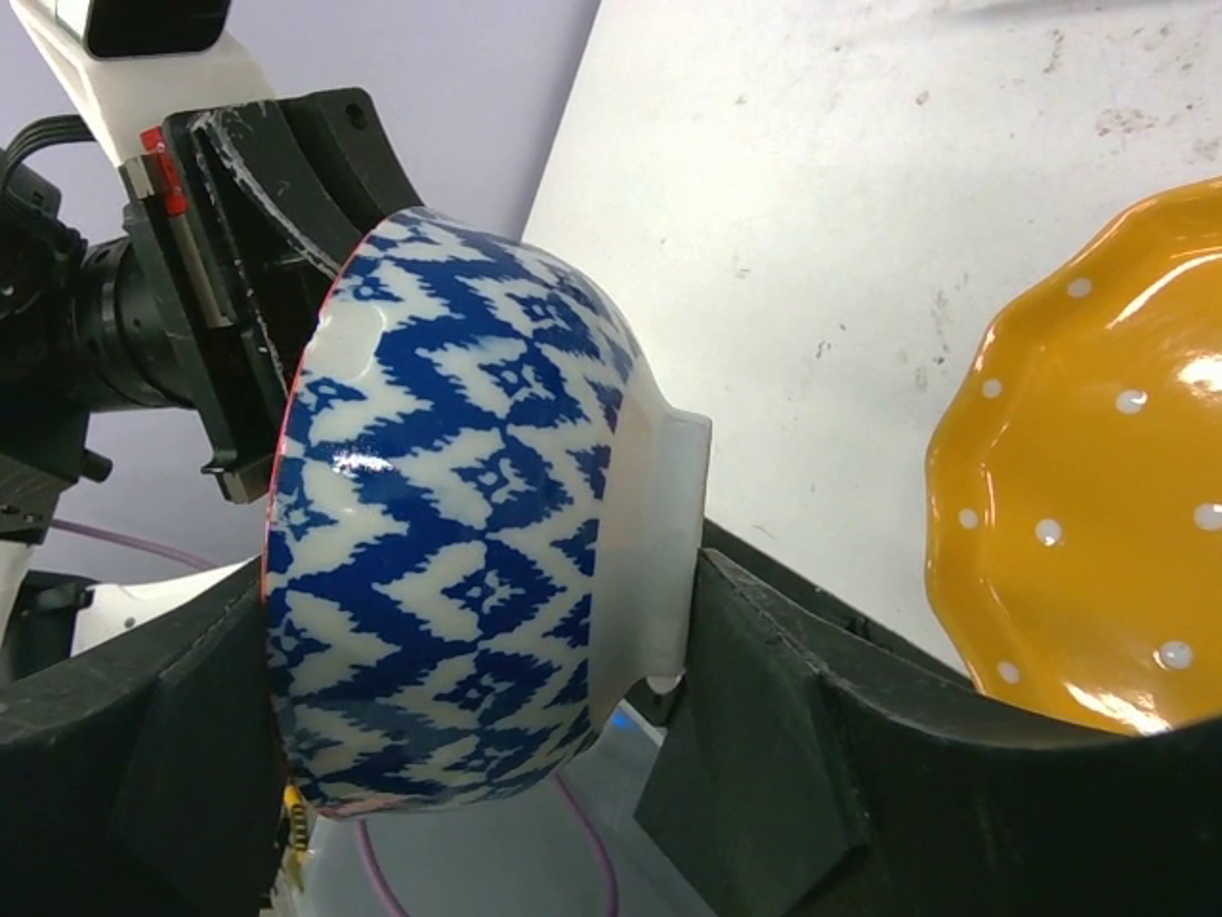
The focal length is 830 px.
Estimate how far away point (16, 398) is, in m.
0.281
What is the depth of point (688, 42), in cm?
58.1
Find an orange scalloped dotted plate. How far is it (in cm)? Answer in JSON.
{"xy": [1129, 449], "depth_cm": 25.6}
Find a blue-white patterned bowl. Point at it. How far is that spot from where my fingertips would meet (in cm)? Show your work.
Where the fingertips would meet: at (496, 559), depth: about 14.9 cm
Blue-white patterned bowl: at (487, 511), depth: about 11.3 cm
Forward = object depth - fingertip depth = 11.3 - 14.9 = -3.6 cm
Right of the fingertips: about 0.0 cm
Down from the fingertips: about -1.1 cm
Total distance = sqrt(forward^2 + right^2 + down^2) = sqrt((-3.6)^2 + 0.0^2 + (-1.1)^2) = 3.8 cm
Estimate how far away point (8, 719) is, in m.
0.070
